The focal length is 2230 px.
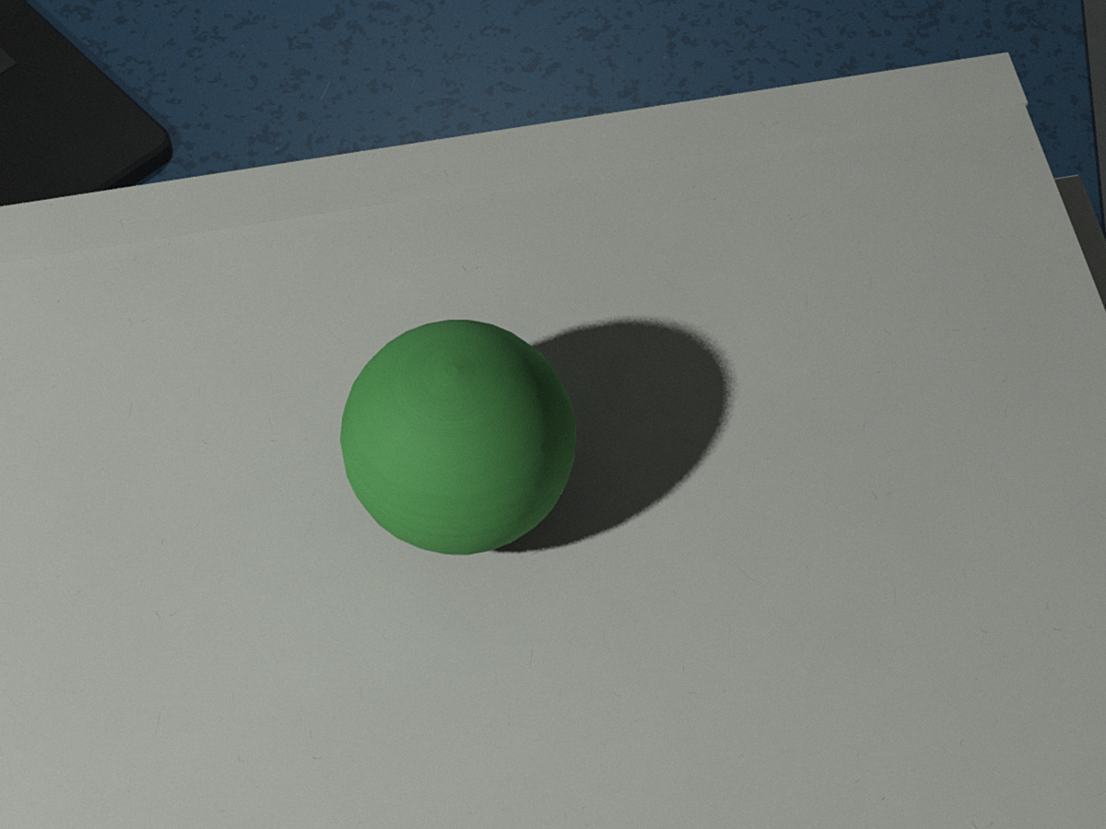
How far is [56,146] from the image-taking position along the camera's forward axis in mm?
1013

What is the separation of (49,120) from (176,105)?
59mm

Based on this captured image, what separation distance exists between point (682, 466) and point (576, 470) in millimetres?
19

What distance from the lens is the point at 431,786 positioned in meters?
0.365

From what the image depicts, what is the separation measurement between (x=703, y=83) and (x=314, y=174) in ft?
2.053

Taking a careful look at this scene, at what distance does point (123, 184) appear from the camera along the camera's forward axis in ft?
3.309

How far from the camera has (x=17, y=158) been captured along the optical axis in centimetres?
101.0

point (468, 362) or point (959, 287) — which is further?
point (959, 287)

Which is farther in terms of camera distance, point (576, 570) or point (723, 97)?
point (723, 97)

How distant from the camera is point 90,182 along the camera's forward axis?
100.1 cm

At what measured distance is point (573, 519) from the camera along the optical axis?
39.2 centimetres

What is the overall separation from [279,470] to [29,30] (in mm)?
709

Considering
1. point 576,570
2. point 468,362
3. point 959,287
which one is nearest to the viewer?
point 468,362

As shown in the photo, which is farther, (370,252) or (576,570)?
(370,252)

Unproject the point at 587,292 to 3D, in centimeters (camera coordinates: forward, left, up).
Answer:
(41.9, -0.6, 2.3)

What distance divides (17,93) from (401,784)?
2.404ft

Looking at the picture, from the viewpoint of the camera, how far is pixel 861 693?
0.372 meters

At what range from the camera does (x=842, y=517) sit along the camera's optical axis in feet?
1.282

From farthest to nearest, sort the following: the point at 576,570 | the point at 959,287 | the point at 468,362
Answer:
the point at 959,287
the point at 576,570
the point at 468,362

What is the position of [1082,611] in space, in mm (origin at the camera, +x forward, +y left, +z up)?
(380, -90, -33)

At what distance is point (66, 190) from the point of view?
999mm

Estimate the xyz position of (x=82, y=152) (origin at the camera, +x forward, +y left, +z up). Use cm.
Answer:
(101.1, 21.3, 11.9)

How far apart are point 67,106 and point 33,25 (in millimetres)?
55
